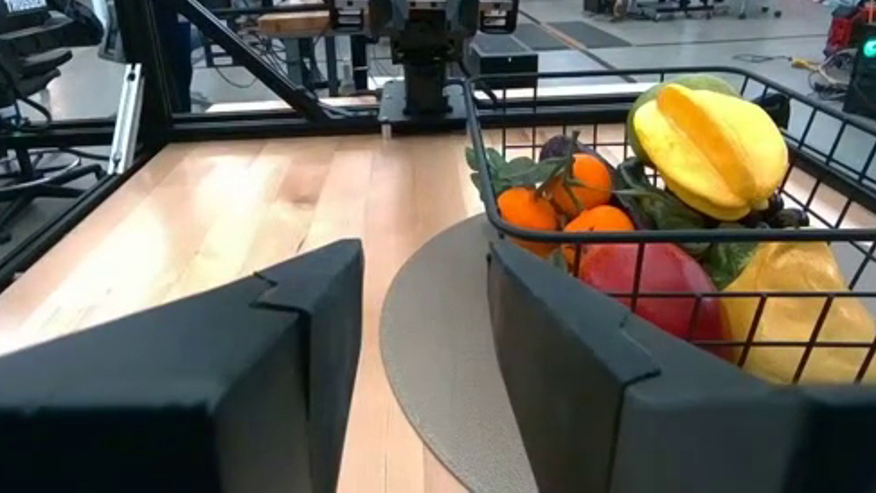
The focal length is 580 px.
In reality, the yellow ridged fruit seen at <707, 134> is ten centimetres wide.
